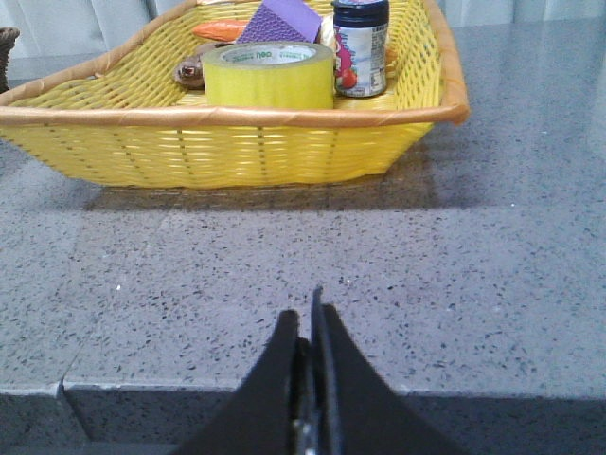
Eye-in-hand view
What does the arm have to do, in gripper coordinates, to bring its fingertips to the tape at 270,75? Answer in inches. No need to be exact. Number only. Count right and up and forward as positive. -1, 2, 11
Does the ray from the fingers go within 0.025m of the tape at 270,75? no
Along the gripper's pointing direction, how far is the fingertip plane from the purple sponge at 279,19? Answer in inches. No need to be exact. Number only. 15
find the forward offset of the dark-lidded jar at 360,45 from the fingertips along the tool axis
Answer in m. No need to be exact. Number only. 0.33
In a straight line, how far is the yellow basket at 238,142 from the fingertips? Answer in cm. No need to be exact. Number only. 17
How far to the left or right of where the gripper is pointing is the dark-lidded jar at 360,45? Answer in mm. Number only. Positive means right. 46
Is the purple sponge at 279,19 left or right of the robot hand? left
